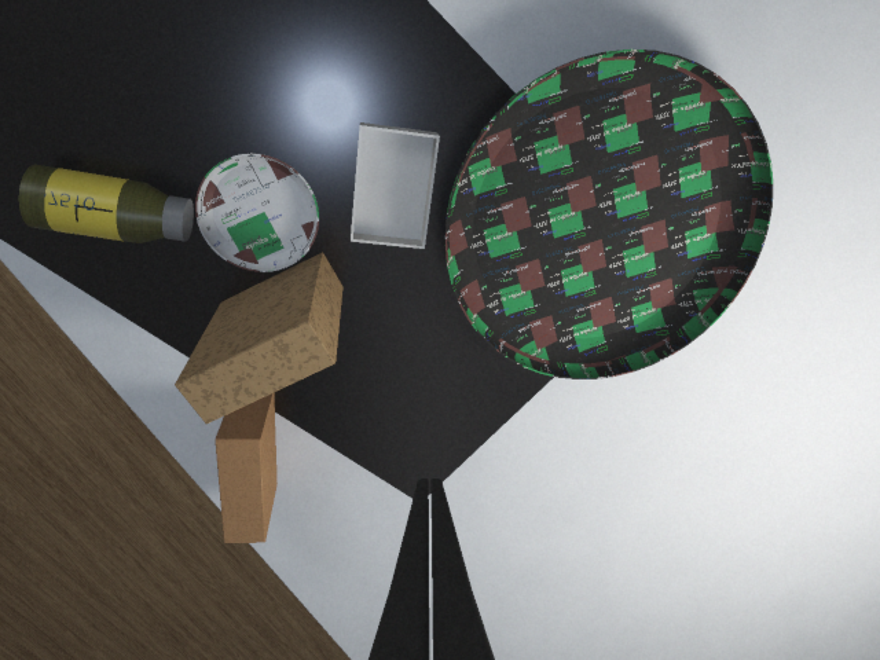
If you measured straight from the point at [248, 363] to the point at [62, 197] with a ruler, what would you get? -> Approx. 171 mm
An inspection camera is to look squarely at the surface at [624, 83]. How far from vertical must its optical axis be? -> Approx. 24 deg
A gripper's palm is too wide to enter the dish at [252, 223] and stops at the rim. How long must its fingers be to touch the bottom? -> Approx. 11 mm
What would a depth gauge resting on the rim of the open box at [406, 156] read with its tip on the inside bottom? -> Approx. 17 mm
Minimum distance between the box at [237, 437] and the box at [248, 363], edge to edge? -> Approx. 51 mm
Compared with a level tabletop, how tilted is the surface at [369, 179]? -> Approx. 0 deg
